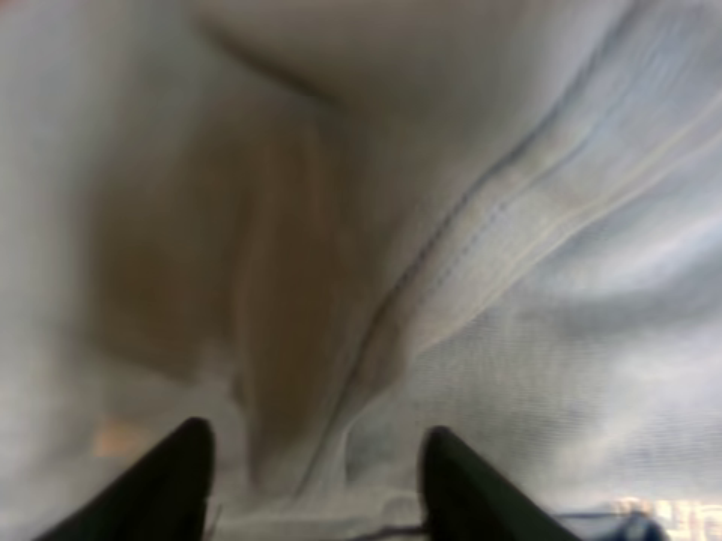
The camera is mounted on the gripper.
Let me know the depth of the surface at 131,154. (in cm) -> 9.5 cm
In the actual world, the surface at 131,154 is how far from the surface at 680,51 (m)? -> 0.104 m
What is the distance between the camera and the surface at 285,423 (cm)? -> 11.4 cm
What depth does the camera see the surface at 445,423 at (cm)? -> 11.5 cm
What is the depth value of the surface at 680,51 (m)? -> 0.091 m
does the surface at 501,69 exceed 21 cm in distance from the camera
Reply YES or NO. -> NO
